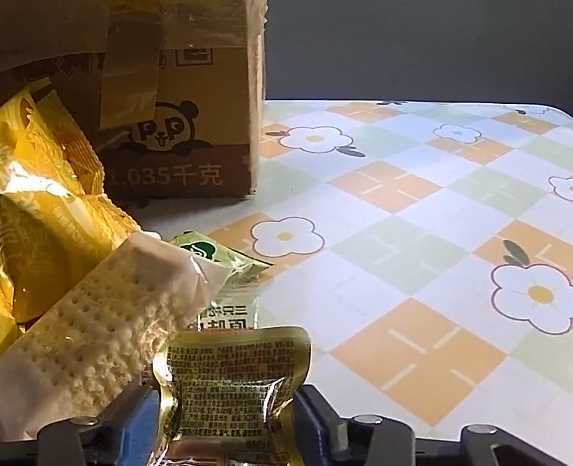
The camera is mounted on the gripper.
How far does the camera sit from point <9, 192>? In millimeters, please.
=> 185
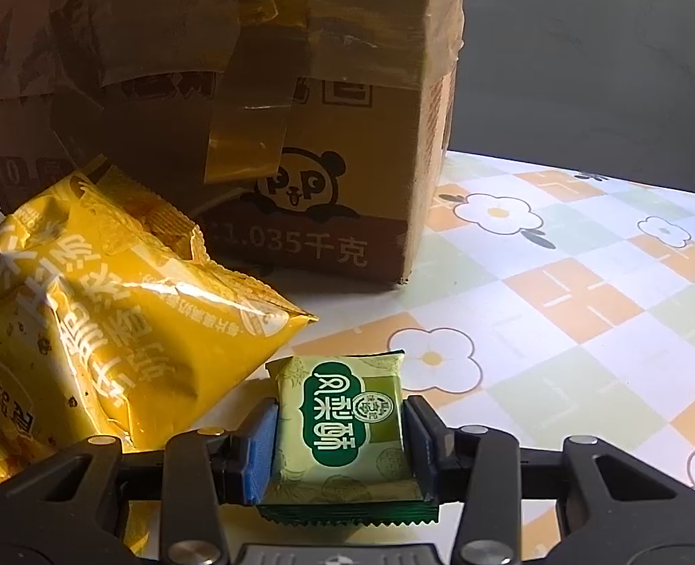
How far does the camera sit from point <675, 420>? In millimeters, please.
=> 164
